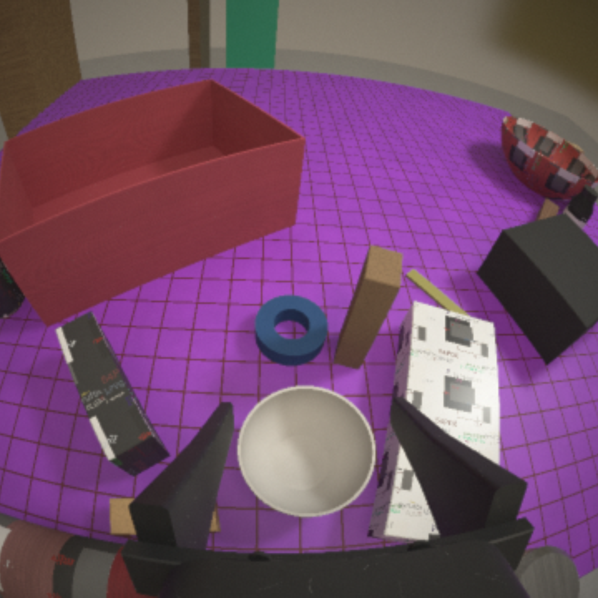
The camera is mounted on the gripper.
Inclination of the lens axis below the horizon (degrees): 51°
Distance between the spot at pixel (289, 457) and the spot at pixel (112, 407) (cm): 13 centimeters
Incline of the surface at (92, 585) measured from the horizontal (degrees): 7°
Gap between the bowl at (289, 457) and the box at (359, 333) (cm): 5 centimeters
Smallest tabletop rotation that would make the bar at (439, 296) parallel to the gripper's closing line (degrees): 51°
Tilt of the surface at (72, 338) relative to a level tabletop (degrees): 0°
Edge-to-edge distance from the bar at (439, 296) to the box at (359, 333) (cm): 10 centimeters
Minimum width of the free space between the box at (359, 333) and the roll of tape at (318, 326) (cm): 1 centimeter
